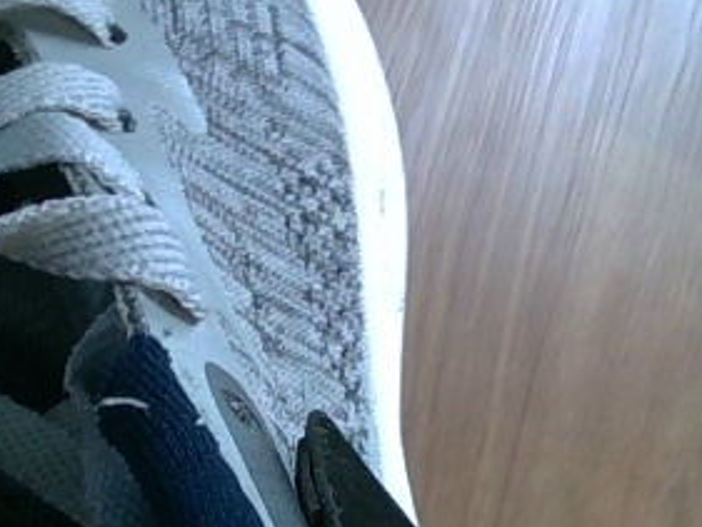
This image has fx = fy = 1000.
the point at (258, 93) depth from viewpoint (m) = 0.125
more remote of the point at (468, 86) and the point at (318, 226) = point at (468, 86)
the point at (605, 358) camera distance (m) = 0.388
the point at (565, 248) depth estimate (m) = 0.388
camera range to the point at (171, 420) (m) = 0.072
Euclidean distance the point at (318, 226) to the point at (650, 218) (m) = 0.307
